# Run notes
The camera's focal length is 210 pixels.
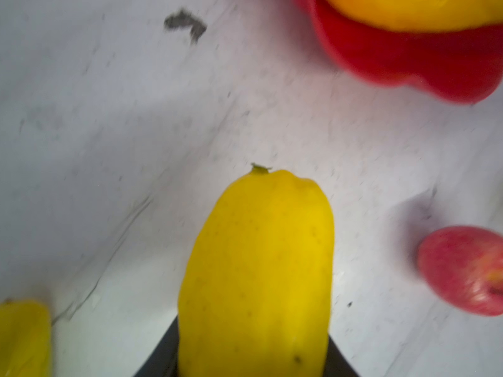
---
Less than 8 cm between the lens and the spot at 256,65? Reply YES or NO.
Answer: NO
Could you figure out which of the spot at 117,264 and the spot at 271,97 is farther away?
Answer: The spot at 271,97 is further away.
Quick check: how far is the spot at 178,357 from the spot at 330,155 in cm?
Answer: Around 16.9 cm.
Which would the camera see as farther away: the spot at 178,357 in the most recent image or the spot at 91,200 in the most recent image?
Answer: The spot at 91,200 in the most recent image, it's more distant.
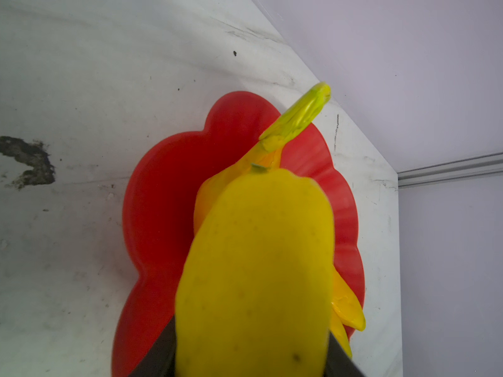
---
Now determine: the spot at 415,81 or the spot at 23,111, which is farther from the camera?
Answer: Looks like the spot at 415,81.
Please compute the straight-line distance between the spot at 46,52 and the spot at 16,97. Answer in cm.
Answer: They're about 3.4 cm apart.
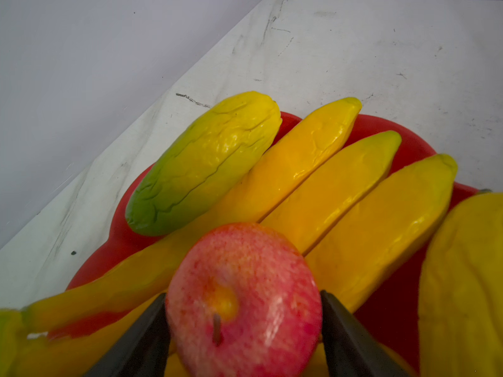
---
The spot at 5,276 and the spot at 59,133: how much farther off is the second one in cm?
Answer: My estimate is 4.2 cm.
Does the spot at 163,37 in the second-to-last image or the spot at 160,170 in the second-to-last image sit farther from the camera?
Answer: The more distant is the spot at 163,37 in the second-to-last image.
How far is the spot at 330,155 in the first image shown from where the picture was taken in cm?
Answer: The camera is 18.5 cm from the spot at 330,155 in the first image shown.
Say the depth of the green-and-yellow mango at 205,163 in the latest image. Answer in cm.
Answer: Roughly 12.5 cm.
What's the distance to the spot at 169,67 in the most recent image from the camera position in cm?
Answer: The spot at 169,67 in the most recent image sits about 32.9 cm away.
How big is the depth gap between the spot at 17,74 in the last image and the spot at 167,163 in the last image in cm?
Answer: That's about 8.4 cm.
